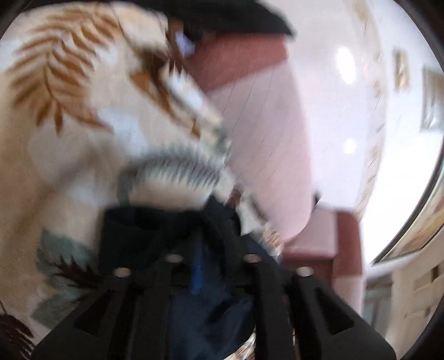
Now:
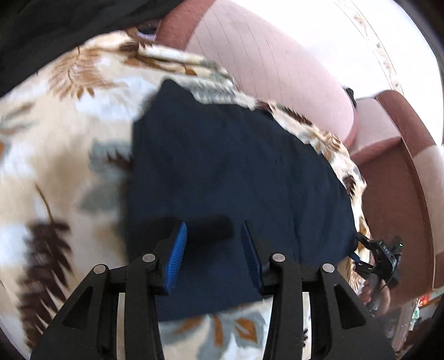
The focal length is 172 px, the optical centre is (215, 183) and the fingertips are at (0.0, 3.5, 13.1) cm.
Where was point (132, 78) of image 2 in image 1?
[125, 117]
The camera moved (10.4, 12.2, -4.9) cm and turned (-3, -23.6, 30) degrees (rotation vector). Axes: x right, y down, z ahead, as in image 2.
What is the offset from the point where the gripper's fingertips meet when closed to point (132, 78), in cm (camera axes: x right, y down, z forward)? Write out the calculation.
Same point in image 1: (125, 117)
Lens distortion: too large to triangulate
Depth ≈ 20.5 cm
Right of the camera ≈ -12.6 cm
Down from the camera ≈ -16.1 cm
From the fingertips = (right, down, depth) - fingertips = (-12.6, -16.1, 20.5) - (0.0, 3.5, 13.1) = (-12.6, -19.6, 7.4) cm
Is that point where the fingertips would close? no
